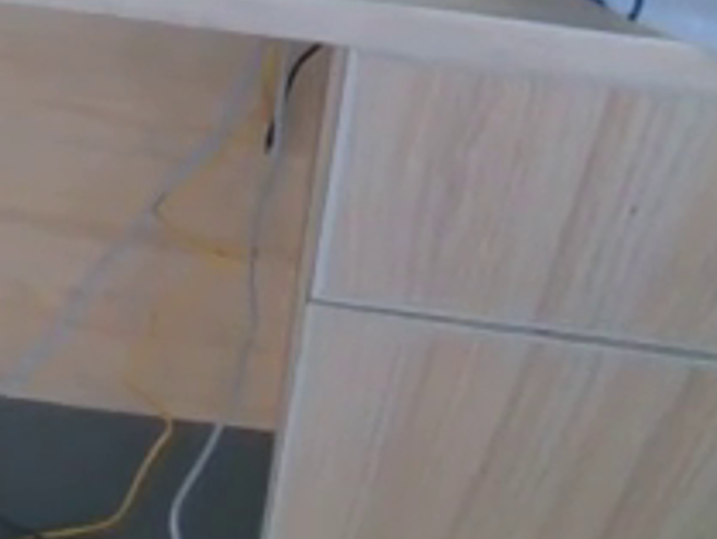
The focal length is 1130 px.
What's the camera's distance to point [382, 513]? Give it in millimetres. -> 596 mm
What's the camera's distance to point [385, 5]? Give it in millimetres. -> 370 mm
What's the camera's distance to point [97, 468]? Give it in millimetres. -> 1318 mm
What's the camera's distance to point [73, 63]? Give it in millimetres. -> 988 mm
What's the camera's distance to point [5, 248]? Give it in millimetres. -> 1178 mm
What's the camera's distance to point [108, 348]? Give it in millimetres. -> 1287 mm
